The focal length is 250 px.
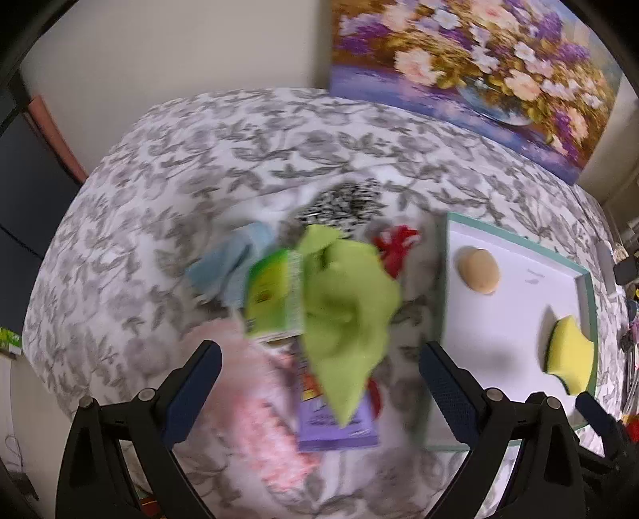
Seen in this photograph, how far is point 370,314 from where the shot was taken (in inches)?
6.99

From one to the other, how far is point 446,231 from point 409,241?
1.69 inches

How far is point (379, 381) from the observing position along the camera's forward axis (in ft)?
0.650

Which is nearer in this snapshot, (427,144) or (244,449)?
(244,449)

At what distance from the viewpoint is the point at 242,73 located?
394 mm

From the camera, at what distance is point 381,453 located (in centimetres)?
17.1

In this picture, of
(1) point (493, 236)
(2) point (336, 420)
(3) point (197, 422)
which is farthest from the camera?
(1) point (493, 236)

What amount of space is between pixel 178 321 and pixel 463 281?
0.301m

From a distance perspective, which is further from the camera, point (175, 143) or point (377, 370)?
point (175, 143)

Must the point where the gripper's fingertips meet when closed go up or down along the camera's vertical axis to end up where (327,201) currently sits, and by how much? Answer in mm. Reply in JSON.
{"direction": "up", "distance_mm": 109}

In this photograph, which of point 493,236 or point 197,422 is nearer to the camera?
point 197,422

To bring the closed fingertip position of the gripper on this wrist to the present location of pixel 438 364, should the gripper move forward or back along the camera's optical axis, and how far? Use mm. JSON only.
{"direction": "back", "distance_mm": 40}

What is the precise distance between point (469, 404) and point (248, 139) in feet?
1.308

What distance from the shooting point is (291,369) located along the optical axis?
19.6cm

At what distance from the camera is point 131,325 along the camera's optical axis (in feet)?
0.717

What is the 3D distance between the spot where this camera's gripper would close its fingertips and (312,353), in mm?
39

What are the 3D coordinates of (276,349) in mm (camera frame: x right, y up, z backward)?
(-35, -62, -193)

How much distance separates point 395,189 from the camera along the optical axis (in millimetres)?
279

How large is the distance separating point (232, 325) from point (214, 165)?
24.6cm

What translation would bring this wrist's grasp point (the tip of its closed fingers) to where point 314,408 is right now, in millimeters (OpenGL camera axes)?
(-3, -63, -29)

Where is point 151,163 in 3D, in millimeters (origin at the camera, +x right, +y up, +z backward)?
(-295, 197, -326)

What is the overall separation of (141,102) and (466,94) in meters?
0.836

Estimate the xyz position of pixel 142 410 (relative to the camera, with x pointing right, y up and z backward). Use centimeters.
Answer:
(-5.7, -4.4, -5.5)

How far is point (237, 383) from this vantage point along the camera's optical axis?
183mm

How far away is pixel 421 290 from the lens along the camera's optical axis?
0.230 meters

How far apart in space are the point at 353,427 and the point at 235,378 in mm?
104

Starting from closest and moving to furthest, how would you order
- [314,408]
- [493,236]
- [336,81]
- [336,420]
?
1. [336,420]
2. [314,408]
3. [493,236]
4. [336,81]
